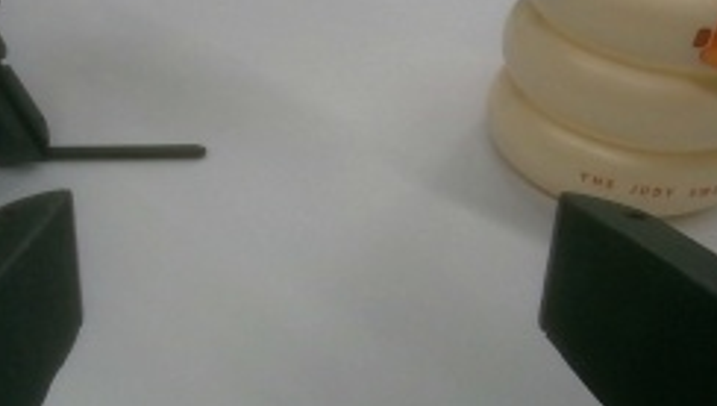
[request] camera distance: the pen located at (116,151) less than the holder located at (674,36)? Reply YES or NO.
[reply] NO.
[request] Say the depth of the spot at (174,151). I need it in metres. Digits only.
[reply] 0.274
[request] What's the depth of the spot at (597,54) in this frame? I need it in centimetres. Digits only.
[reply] 23.1
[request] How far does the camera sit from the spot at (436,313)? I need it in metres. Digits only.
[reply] 0.229
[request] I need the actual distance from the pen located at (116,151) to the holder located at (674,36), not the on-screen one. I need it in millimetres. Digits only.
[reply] 213
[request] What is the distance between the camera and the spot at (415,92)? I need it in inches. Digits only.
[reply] 12.7
